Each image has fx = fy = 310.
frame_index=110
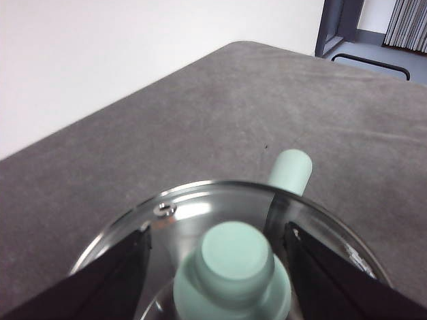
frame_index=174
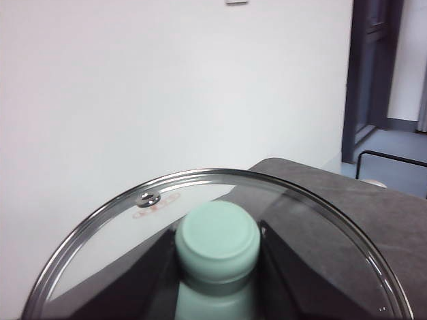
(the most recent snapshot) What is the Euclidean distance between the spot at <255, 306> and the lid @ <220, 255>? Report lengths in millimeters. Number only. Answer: 25
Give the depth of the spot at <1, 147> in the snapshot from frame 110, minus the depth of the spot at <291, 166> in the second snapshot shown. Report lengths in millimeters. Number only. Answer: -522
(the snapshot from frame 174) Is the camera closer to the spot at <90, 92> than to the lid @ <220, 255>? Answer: no
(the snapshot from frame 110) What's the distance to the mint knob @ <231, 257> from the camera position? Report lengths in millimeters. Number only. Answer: 117
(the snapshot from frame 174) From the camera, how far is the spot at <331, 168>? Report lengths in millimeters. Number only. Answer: 1541
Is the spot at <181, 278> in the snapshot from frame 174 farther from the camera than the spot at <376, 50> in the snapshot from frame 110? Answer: no
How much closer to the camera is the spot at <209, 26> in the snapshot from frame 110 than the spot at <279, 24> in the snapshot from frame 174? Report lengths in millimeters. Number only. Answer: 200
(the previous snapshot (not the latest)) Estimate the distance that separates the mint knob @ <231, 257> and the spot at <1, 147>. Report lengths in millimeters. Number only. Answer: 456
